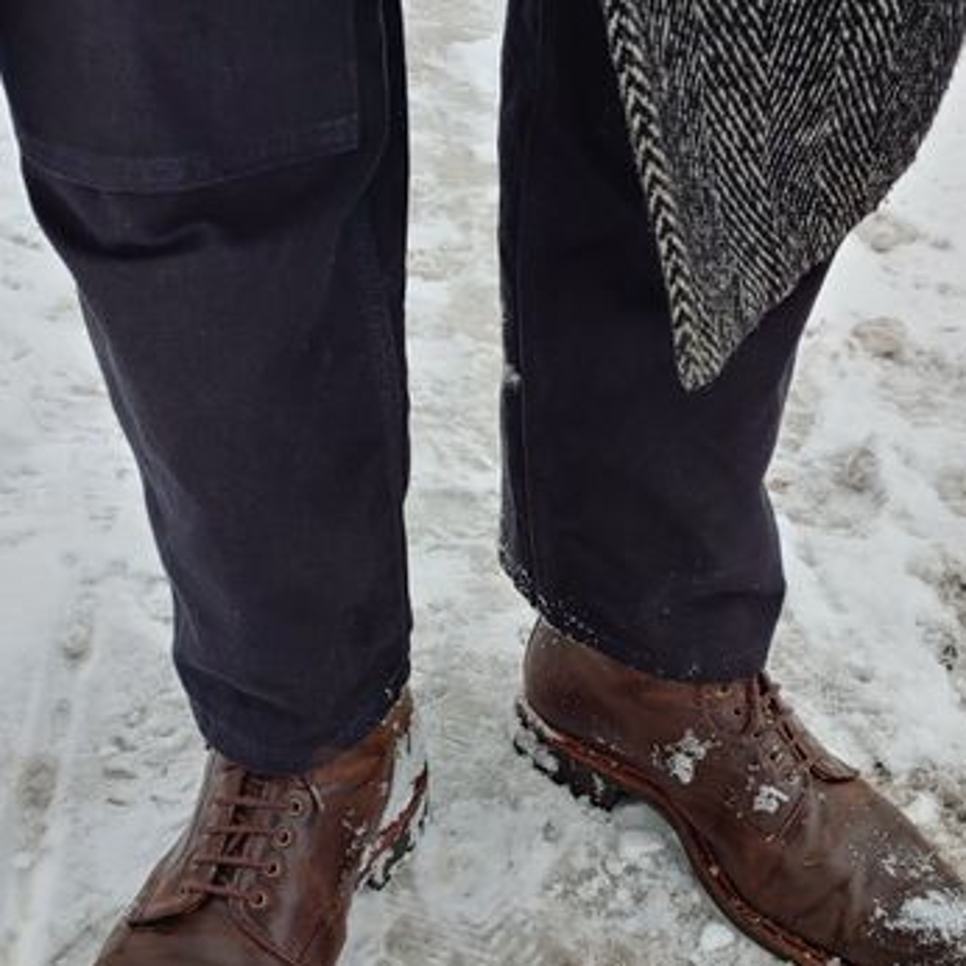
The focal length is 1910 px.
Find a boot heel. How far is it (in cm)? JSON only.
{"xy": [565, 763], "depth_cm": 93.1}
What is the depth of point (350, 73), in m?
0.63
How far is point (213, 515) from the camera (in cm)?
70.9
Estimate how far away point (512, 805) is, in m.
0.94
